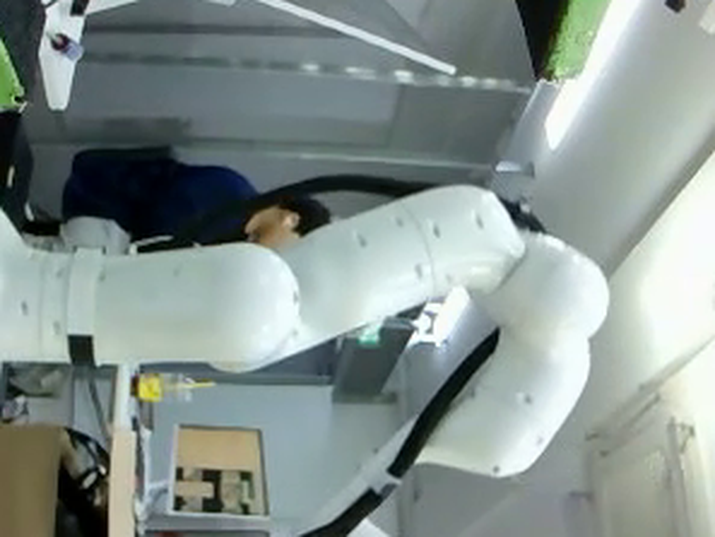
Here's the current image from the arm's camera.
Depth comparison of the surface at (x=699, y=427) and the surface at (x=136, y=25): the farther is the surface at (x=136, y=25).
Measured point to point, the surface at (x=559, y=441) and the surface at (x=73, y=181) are 2.32 m apart.
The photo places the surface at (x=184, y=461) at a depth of 3.31 m.
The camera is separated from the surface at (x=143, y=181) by 3.02 m.
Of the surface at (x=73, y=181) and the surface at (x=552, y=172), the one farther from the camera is the surface at (x=552, y=172).
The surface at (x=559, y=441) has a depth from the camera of 3.77 m.
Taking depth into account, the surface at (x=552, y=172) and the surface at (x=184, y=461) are 2.02 m apart.
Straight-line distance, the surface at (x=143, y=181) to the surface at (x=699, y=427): 2.08 m.
